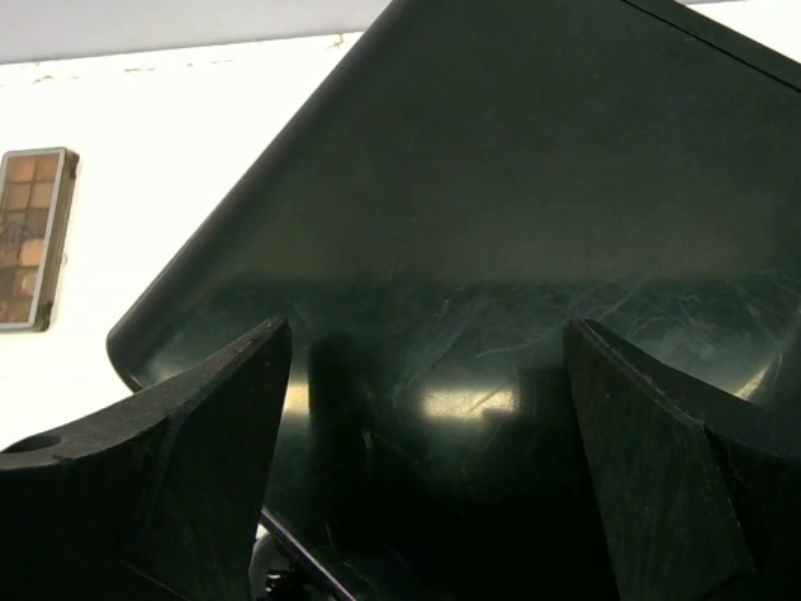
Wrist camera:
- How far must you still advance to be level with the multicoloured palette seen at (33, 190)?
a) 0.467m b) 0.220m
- b
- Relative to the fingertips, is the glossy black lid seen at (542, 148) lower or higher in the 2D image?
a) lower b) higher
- b
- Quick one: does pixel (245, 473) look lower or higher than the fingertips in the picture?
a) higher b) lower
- b
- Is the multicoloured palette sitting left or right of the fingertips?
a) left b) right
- a
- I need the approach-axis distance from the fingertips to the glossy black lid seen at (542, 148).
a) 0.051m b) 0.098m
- a
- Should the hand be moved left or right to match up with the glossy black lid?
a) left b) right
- b
